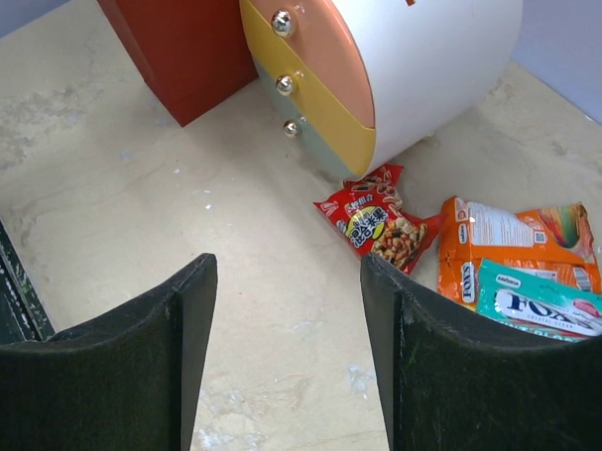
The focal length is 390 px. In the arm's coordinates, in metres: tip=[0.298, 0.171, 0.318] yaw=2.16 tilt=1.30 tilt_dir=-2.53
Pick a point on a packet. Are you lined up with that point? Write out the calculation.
Packet: pixel (528, 302)
Spot straight below the gripper: (310, 343)
Gap right in the picture ~ 0.220 m
Gap up in the picture ~ 0.032 m
Picture right, in the arm's axes = (cos(yaw), sin(yaw)) = (cos(2.16), sin(2.16)) = (-0.556, 0.831)
Picture up, in the arm's axes = (-sin(yaw), cos(yaw)) = (-0.831, -0.556)
Move = gap right * picture right + gap up * picture up = 0.220 * (-0.556, 0.831) + 0.032 * (-0.831, -0.556) = (-0.149, 0.165) m
Goal = tip + move = (0.298, 0.171) + (-0.149, 0.165) = (0.149, 0.336) m
Length of the move = sqrt((-0.149)**2 + 0.165**2) = 0.222 m
Lined up (within 0.02 m)? 0.222 >= 0.02, so no
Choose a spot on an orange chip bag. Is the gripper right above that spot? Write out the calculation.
Orange chip bag: pixel (545, 243)
Spot straight below the gripper: (310, 343)
Gap right in the picture ~ 0.256 m
Gap up in the picture ~ 0.096 m
Picture right, in the arm's axes = (cos(yaw), sin(yaw)) = (cos(2.16), sin(2.16)) = (-0.556, 0.831)
Picture up, in the arm's axes = (-sin(yaw), cos(yaw)) = (-0.831, -0.556)
Move = gap right * picture right + gap up * picture up = 0.256 * (-0.556, 0.831) + 0.096 * (-0.831, -0.556) = (-0.222, 0.159) m
Goal = tip + move = (0.298, 0.171) + (-0.222, 0.159) = (0.076, 0.330) m
Length of the move = sqrt((-0.222)**2 + 0.159**2) = 0.273 m
Lined up (within 0.02 m)? 0.273 >= 0.02, so no
